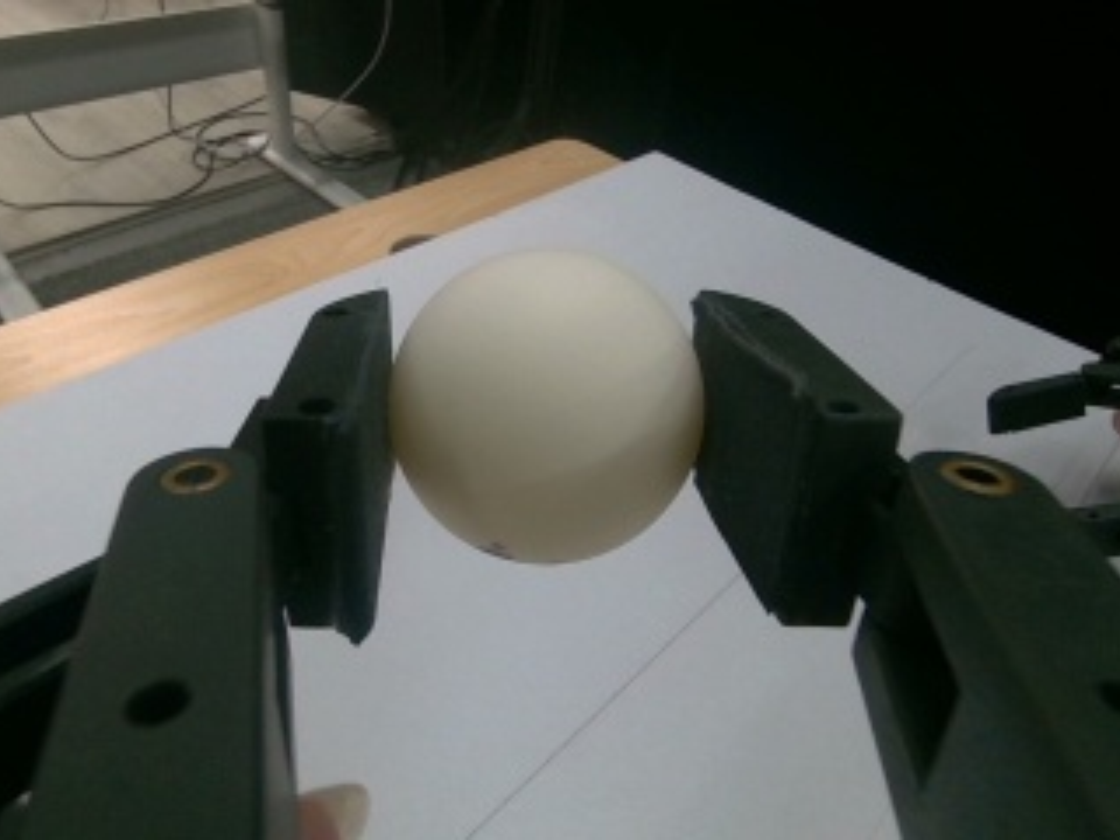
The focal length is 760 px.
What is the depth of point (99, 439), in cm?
35.9
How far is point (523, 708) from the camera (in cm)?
27.8
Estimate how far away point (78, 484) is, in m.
0.34
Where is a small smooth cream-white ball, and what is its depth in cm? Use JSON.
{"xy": [547, 393], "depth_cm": 9.4}
